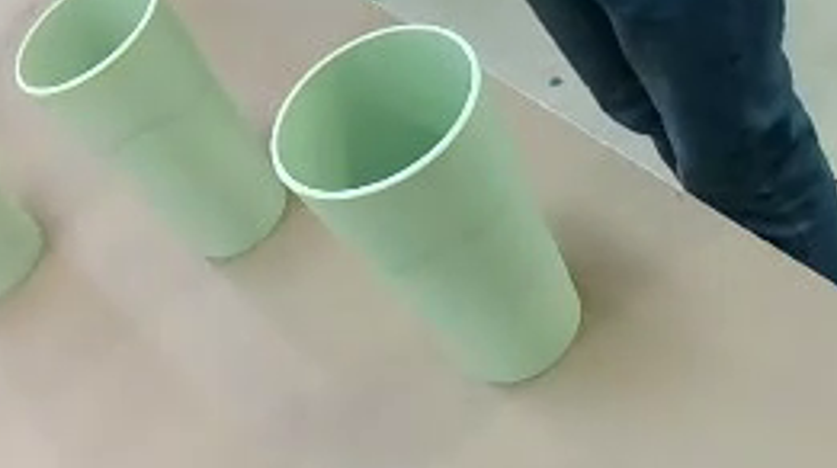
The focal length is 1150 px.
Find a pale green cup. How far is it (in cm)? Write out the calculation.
Location: (376, 113)
Endpoints: (380, 267), (509, 142)
Size in the image = √((509 - 380)² + (267 - 142)²) = 180 px
Real size ≈ 7.1 cm
Depth = focal length · real size / size in the image = 1150 · 7.1 / 180 = 45.4 cm
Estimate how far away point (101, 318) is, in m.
0.66
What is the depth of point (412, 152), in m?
0.50
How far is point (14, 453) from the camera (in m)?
0.61
